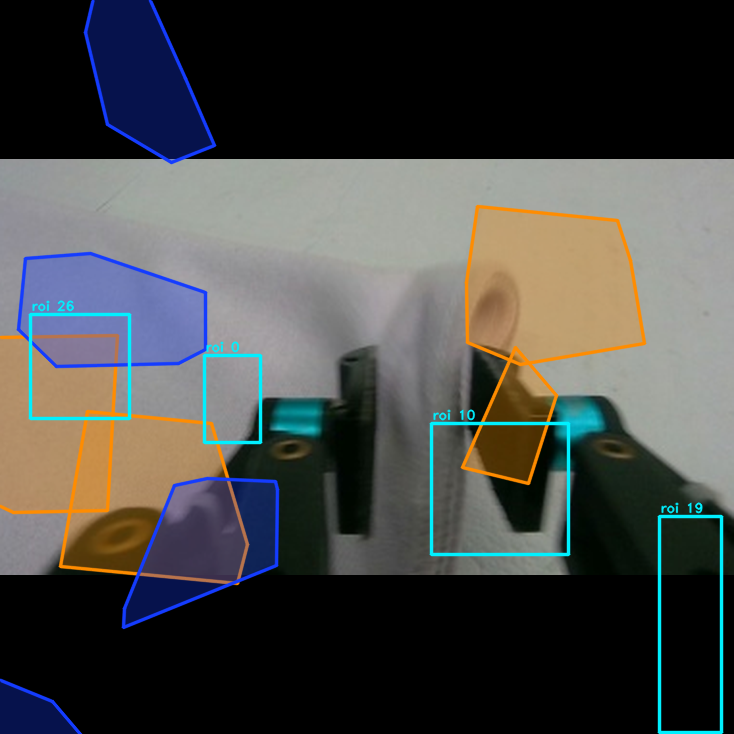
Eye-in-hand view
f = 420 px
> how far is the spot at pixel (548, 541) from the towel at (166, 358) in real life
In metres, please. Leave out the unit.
0.148
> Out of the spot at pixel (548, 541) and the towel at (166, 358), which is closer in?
spot at pixel (548, 541)
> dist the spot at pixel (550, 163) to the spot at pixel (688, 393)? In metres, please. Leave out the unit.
0.148
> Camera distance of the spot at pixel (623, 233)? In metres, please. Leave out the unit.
0.185
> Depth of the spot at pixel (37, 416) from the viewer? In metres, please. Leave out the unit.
0.157
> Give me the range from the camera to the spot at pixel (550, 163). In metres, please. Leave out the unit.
0.223
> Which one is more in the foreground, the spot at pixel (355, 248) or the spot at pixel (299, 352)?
spot at pixel (299, 352)
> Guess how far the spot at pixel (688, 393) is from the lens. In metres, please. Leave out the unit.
0.137
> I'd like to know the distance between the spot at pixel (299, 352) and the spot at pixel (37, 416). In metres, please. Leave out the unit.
0.100
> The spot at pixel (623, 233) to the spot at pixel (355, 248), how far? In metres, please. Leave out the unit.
0.122
